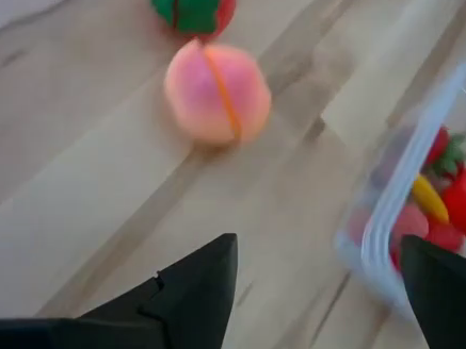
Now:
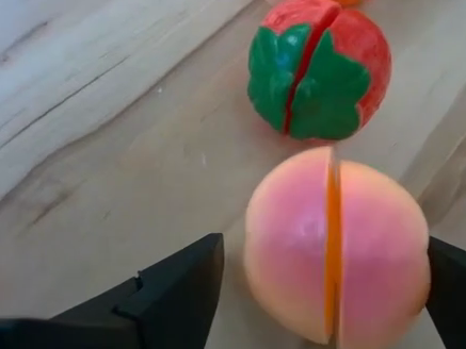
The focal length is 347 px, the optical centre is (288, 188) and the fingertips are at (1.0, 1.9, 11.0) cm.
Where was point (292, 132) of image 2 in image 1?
[178, 26]
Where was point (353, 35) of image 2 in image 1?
out of view
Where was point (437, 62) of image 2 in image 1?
[274, 4]
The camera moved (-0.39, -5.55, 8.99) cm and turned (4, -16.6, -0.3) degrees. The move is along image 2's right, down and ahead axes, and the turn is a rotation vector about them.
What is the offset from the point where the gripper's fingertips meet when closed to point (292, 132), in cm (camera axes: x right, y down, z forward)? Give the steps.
In image 1: (178, 26)
Lens distortion: small
Corrected for the turn = (178, 26) rotated by (-4, 16.6, 0.3) degrees = (284, 61)
Disparity in y = 61 - 132 = -71 px
Pixels from centre = 61 - 188 = -127 px
Depth = (focal length · move down - pixels from centre · move ahead) / disparity = (347 · (-5.55) - (-127) · 8.99) / (-71) = (-1925.85 - (-1141.73)) / (-71) = -784.12 / (-71) = 11.0 cm
Right of the camera = (x - centre x) · depth / focal length = (292 - 288) · 11.0 / 347 = 0.1 cm
Down from the camera = (y - centre y) · depth / focal length = (132 - 188) · 11.0 / 347 = -1.8 cm
Offset = (right, down, depth) - fingertips = (0.1, -1.8, 11.0) - (1.0, 1.9, 11.0) = (-0.9, -3.7, 0.0) cm
If I closed now, would that point be between the fingertips? no
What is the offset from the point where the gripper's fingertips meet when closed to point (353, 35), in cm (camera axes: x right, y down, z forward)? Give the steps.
In image 1: out of view, so can't triangulate
Depth ≈ 9.5 cm
Right of the camera = (x - centre x) · depth / focal length = (353 - 288) · 9.5 / 347 = 1.8 cm
Down from the camera = (y - centre y) · depth / focal length = (35 - 188) · 9.5 / 347 = -4.2 cm
Offset = (right, down, depth) - fingertips = (1.8, -4.2, 9.5) - (1.0, 1.9, 11.0) = (0.8, -6.1, -1.5) cm
If I closed now, would that point be between the fingertips? no
